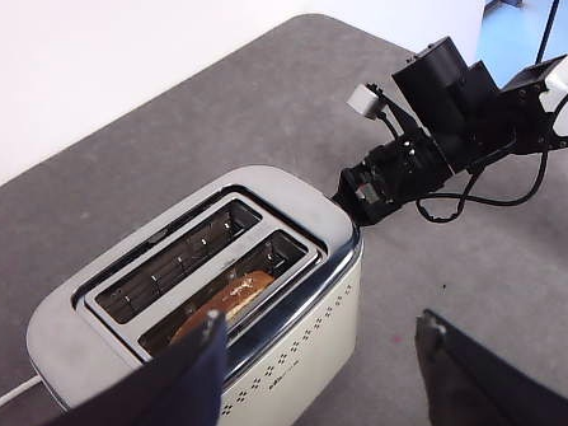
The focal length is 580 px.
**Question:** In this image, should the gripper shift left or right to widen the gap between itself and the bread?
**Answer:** right

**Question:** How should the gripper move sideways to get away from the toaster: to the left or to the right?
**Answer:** right

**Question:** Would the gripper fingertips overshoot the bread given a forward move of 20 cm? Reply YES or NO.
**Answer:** NO

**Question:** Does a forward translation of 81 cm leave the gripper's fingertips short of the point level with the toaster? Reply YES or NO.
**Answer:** NO

